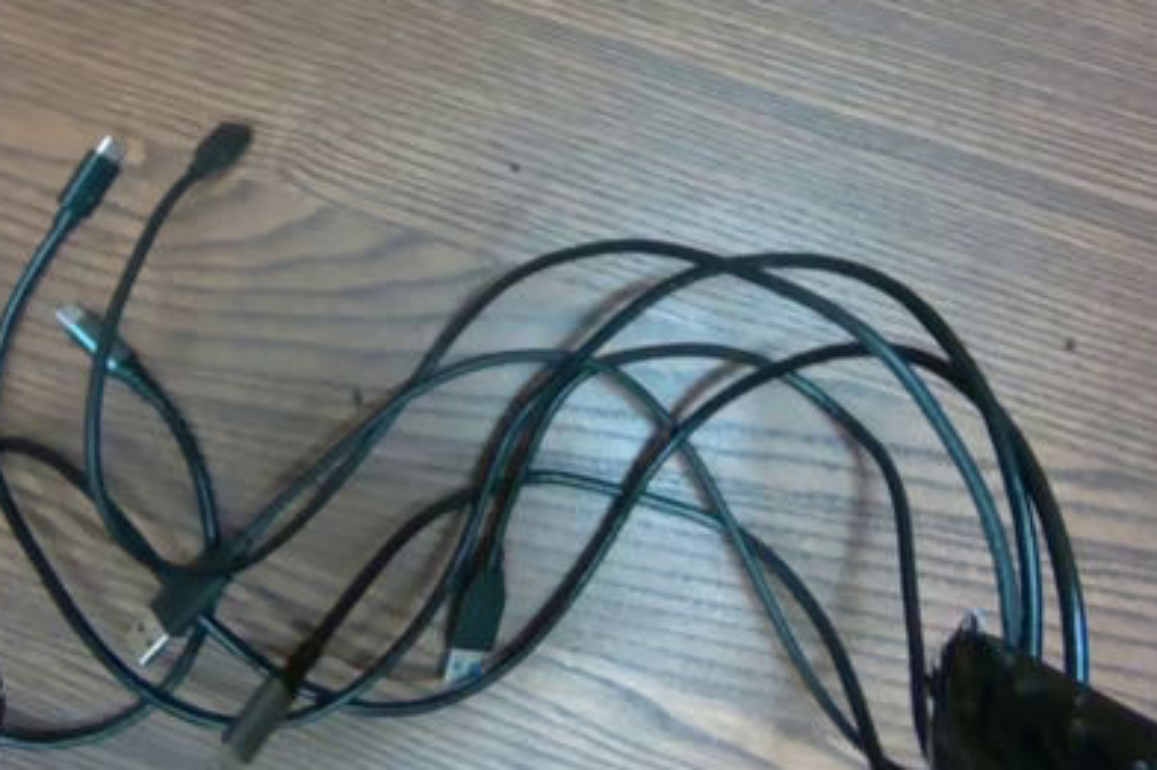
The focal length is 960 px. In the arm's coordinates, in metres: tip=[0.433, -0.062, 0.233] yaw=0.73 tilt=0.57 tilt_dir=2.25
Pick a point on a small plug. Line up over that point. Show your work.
Small plug: pixel (476, 606)
Going straight down, the gripper lands at: (455, 516)
Gap right in the picture: about 0.007 m
Gap up in the picture: about -0.029 m
Picture right, in the arm's axes = (cos(yaw), sin(yaw)) = (cos(0.73), sin(0.73)) = (0.745, 0.667)
Picture up, in the arm's axes = (-sin(yaw), cos(yaw)) = (-0.667, 0.745)
Move = gap right * picture right + gap up * picture up = 0.007 * (0.745, 0.667) + (-0.029) * (-0.667, 0.745) = (0.025, -0.017) m
Goal = tip + move = (0.433, -0.062) + (0.025, -0.017) = (0.458, -0.079) m
Length of the move = sqrt(0.025^2 + (-0.017)^2) = 0.030 m
Lined up before the move (within 0.02 m)? 0.030 >= 0.02, so no
